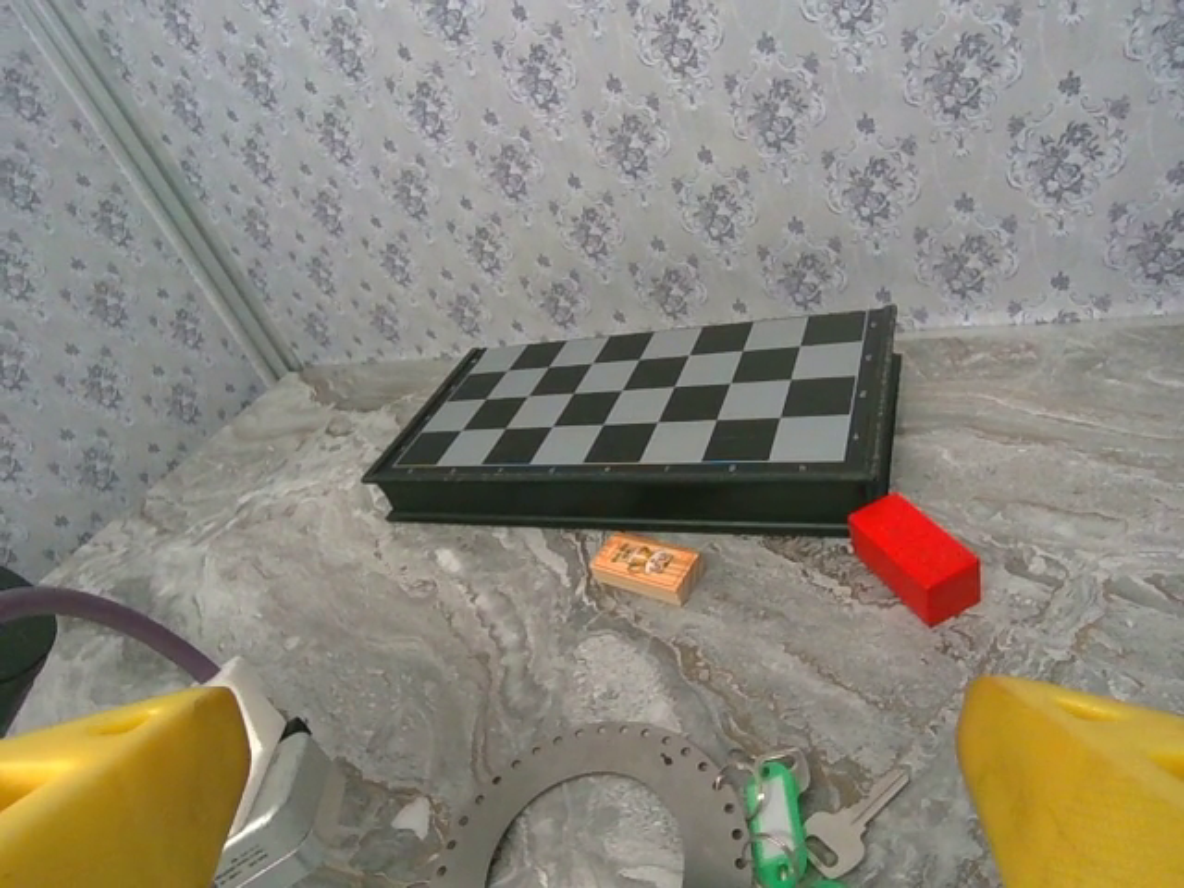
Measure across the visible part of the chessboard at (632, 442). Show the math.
True size ≈ 36.2 cm
Edges: (371, 468), (894, 416)
Apparent size = √((894 - 371)² + (468 - 416)²) = 526 px
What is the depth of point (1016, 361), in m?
0.469
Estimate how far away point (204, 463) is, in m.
0.750
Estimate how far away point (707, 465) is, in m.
0.419
